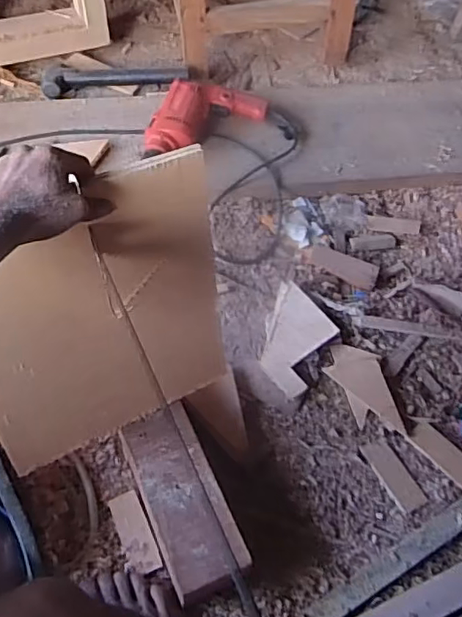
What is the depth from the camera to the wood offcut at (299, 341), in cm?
83.2
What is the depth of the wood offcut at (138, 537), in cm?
68.3
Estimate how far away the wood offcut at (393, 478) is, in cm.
74.1
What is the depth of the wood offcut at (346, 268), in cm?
92.0
